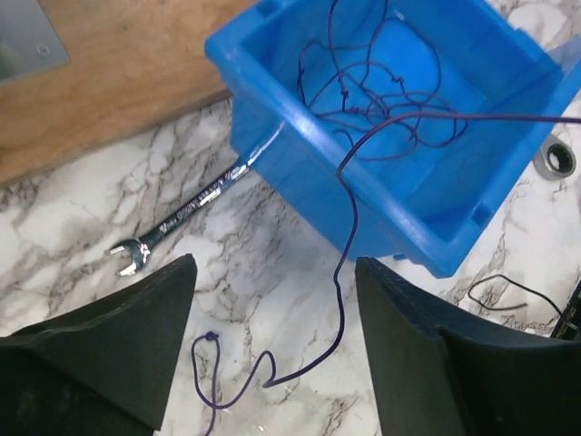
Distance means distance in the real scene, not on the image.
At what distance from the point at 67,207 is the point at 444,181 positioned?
258 millimetres

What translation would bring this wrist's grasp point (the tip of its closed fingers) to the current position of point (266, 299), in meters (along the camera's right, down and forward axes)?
(-0.012, 0.036, 0.104)

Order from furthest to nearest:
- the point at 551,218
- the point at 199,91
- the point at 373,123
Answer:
the point at 551,218, the point at 373,123, the point at 199,91

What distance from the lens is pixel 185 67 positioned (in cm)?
26.1

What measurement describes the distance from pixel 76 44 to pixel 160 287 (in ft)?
0.752

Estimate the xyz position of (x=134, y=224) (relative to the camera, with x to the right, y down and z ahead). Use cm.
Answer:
(-10.9, 0.2, 24.4)

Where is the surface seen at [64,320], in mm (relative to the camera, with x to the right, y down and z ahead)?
(-53, 23, 82)

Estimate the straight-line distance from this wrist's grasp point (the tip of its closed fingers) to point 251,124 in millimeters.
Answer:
95

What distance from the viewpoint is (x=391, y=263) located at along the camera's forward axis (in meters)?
0.278

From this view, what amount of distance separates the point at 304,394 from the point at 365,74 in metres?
0.257

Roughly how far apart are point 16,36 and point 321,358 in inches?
11.92

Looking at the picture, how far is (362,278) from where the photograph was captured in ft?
0.475

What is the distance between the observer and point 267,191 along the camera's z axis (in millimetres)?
270

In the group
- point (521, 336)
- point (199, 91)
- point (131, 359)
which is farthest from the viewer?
point (199, 91)

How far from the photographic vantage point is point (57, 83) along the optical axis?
0.240m

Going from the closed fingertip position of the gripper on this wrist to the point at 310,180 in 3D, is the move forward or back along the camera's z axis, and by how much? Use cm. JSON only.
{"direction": "forward", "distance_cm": 5.5}

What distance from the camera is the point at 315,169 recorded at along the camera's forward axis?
0.188 m

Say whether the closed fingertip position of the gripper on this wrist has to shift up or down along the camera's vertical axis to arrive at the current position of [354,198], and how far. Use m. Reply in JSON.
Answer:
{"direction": "up", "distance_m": 0.030}

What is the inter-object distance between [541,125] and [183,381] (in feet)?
0.855

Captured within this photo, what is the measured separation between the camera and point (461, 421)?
0.220 feet

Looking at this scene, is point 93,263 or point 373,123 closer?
point 93,263

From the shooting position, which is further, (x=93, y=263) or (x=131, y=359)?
(x=93, y=263)

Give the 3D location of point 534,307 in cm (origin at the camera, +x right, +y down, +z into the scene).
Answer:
(20.4, 7.2, 29.7)

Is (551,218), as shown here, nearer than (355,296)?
No

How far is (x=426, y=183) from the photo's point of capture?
0.279 metres

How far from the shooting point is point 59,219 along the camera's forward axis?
23.5 centimetres

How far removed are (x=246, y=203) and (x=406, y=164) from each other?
0.446 feet
